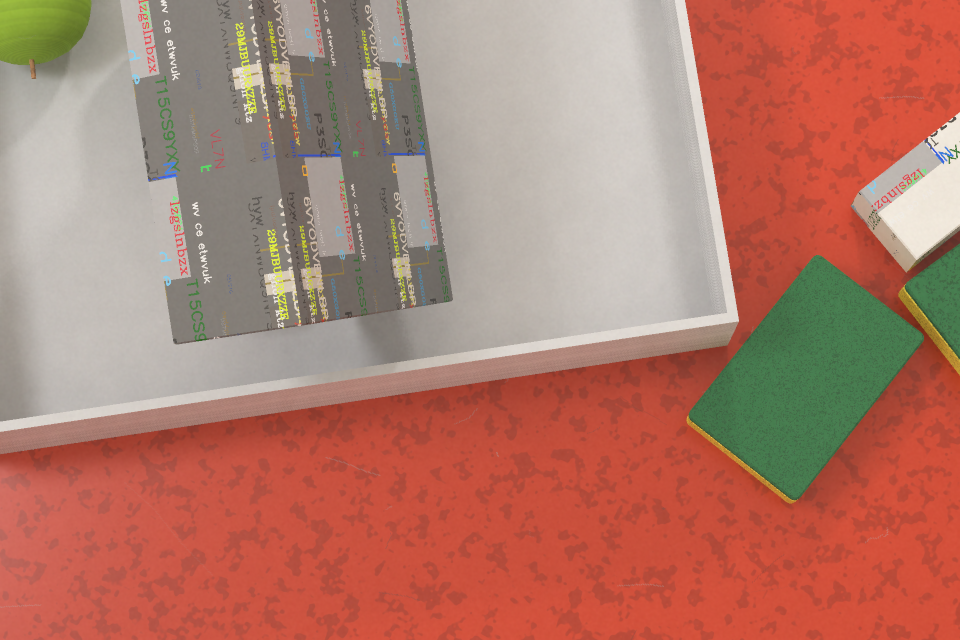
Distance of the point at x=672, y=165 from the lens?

118.3 centimeters.

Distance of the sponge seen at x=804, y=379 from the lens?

113.9 centimeters.

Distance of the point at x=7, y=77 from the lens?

120.3 centimeters.

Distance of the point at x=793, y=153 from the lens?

118.4 centimeters.

